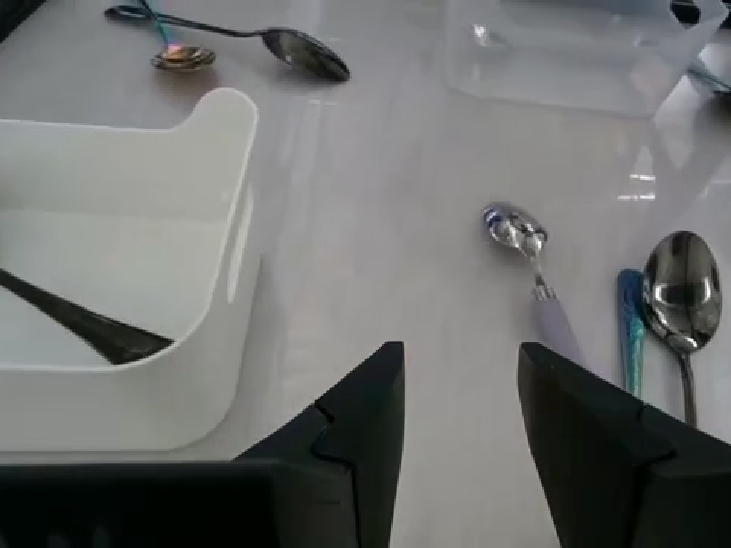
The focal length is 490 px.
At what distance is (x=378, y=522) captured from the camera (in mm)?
74

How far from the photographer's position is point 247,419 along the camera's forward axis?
0.734 ft

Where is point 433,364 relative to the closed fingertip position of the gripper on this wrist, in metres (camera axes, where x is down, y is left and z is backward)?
(0.025, -0.013, -0.137)

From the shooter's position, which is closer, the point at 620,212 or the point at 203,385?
the point at 203,385

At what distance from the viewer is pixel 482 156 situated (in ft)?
1.137

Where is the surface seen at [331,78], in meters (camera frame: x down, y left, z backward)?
(-0.154, 0.026, -0.393)

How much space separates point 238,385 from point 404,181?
16.7cm

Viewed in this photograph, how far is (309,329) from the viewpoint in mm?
253

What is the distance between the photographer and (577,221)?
0.311 m

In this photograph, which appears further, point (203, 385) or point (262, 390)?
point (262, 390)

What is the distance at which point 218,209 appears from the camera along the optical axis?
0.271m

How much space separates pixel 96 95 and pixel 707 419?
0.426 metres

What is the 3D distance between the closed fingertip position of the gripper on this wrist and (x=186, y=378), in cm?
10.2

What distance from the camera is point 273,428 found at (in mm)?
222

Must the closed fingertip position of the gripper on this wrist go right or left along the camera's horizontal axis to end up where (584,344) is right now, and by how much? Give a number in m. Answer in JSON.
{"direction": "right", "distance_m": 0.096}

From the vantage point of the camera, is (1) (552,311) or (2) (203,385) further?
(1) (552,311)

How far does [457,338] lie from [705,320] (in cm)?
14.2

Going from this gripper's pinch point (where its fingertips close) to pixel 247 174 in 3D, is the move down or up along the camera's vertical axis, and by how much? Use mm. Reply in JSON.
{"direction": "up", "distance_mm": 59}

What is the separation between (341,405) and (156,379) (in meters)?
0.103

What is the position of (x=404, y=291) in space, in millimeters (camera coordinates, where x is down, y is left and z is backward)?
(10, -22, -270)

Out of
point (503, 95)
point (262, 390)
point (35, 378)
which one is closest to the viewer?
point (35, 378)

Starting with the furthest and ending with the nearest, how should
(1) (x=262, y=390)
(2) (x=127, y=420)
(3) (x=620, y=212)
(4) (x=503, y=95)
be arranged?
(4) (x=503, y=95) > (3) (x=620, y=212) > (1) (x=262, y=390) > (2) (x=127, y=420)

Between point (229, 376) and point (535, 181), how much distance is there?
23.7cm

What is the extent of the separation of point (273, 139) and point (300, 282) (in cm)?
12.4

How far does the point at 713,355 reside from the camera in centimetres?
25.4

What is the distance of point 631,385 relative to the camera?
0.238m

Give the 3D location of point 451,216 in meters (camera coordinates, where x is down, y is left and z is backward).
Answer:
(-0.036, -0.054, -0.307)
